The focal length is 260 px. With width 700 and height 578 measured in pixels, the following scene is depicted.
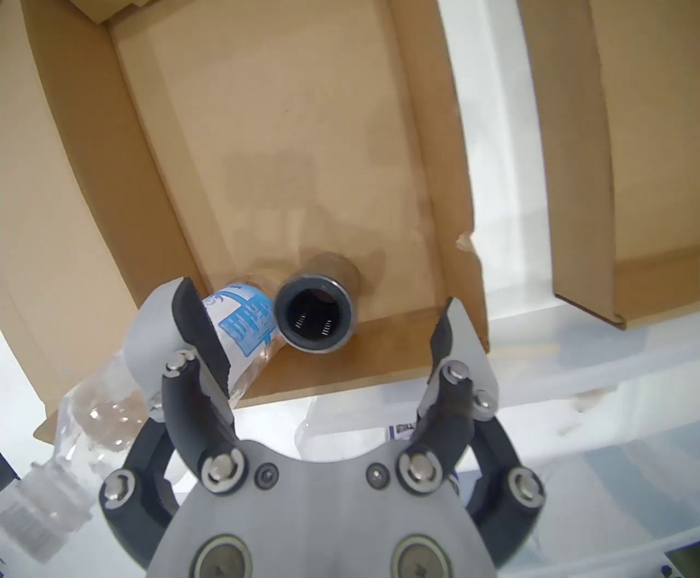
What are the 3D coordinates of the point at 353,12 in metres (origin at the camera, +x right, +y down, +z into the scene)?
(0.015, -0.184, 0.161)

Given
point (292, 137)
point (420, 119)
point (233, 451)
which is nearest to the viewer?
point (233, 451)

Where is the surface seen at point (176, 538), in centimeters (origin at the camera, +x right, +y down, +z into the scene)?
(-3.1, 4.9, 4.8)

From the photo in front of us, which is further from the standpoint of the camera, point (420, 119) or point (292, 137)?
point (292, 137)

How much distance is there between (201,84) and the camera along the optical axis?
0.184m

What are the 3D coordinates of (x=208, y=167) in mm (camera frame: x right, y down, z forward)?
(-96, -98, 202)

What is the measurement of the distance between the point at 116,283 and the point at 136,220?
4.7 cm

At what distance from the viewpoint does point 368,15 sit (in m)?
0.160

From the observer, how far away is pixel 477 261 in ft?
0.464

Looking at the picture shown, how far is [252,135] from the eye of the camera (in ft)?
0.629

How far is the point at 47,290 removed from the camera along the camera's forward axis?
0.211 meters

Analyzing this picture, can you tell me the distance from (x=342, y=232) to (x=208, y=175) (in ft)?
0.377

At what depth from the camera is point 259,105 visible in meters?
0.185

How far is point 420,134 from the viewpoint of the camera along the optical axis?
174 millimetres

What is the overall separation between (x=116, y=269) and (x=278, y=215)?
11.7 centimetres

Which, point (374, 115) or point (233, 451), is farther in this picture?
point (374, 115)

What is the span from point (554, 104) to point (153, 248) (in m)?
0.288

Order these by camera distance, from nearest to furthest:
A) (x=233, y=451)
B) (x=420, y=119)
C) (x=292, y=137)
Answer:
(x=233, y=451) < (x=420, y=119) < (x=292, y=137)

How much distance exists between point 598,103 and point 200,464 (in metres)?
0.221

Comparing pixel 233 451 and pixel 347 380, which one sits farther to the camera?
pixel 347 380

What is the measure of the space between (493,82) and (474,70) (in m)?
0.015

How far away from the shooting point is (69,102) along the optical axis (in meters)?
0.150

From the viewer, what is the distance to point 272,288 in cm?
21.8
